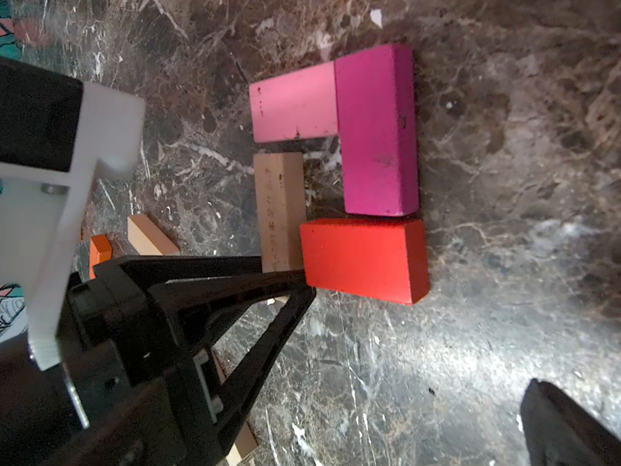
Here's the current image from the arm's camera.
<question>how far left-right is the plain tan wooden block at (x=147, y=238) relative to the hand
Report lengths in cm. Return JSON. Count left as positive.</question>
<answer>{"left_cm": 17.0}</answer>
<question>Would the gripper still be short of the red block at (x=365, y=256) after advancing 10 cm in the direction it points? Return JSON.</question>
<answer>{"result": false}</answer>
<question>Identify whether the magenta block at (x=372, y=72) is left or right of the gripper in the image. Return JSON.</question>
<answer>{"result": "right"}</answer>
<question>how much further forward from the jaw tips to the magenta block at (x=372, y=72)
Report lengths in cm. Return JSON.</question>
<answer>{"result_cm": 8.0}</answer>
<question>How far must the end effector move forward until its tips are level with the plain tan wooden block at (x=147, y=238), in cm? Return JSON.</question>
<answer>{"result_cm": 20.0}</answer>
